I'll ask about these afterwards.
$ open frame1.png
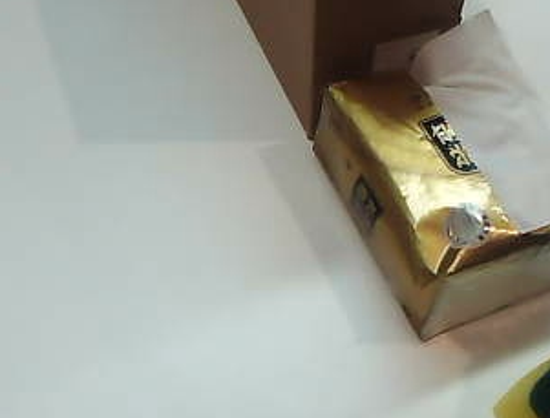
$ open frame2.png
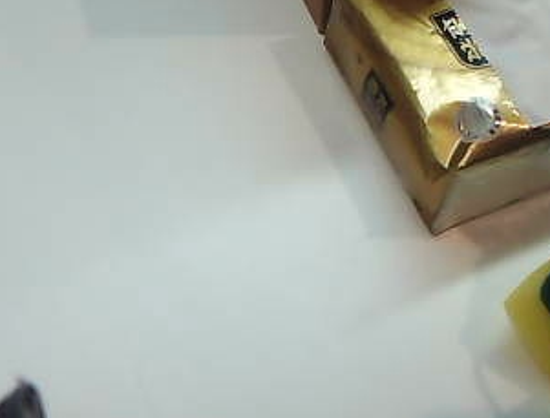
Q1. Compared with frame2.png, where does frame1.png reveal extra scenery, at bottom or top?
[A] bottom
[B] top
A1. [B]

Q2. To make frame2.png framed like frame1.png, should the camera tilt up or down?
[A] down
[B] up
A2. [B]

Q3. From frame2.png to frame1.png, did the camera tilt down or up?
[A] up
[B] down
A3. [A]

